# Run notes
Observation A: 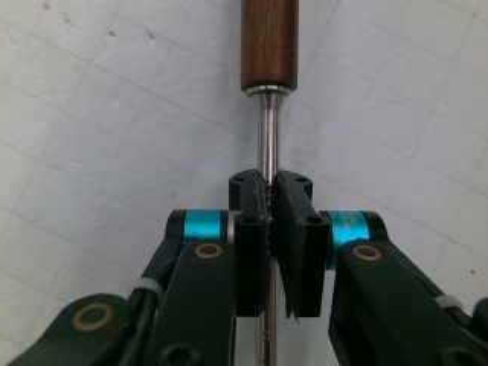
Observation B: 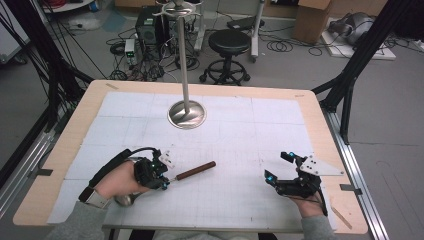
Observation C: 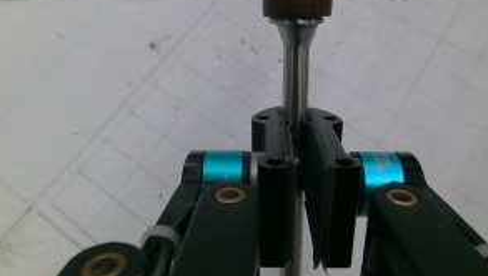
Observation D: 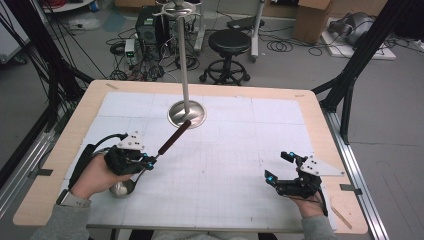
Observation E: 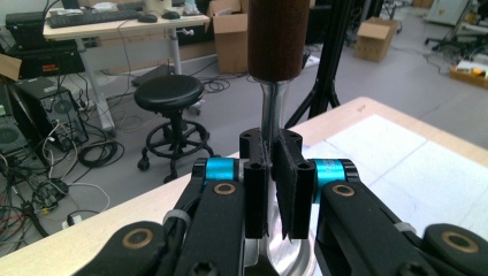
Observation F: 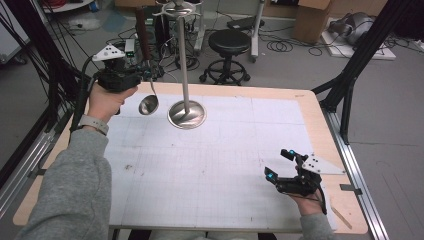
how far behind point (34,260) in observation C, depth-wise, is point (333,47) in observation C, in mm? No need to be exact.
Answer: 30 mm.
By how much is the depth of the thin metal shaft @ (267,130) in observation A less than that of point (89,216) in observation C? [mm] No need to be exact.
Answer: 84 mm.
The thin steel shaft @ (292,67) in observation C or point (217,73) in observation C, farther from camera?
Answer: Point (217,73) in observation C.
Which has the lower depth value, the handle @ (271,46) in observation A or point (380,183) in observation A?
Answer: The handle @ (271,46) in observation A.
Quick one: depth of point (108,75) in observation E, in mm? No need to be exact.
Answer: 2276 mm.
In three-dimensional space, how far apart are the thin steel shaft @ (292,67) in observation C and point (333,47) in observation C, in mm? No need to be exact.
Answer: 122 mm.
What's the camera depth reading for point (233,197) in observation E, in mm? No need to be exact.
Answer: 66 mm.
